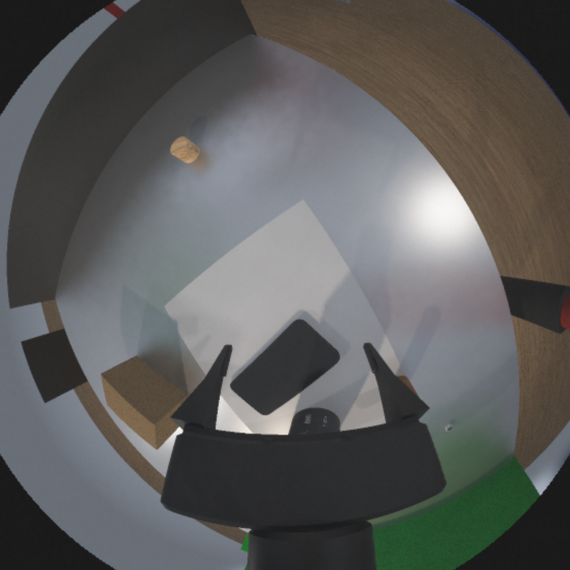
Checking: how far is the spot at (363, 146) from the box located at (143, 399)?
450 mm

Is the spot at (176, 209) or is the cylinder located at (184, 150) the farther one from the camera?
the spot at (176, 209)

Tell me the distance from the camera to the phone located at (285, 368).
229 mm

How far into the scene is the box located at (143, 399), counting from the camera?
222 mm

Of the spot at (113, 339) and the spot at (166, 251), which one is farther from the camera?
the spot at (113, 339)

